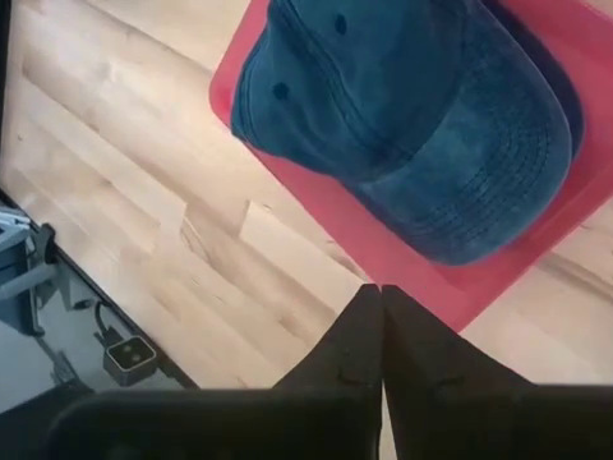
In this image, the depth of the spot at pixel (302,92) is roughly 247 mm.
The segment joining the spot at pixel (59,189) and the spot at pixel (216,284) has a length of 319 mm.
The spot at pixel (322,353) lies at a distance from the spot at pixel (585,67) of about 269 mm.
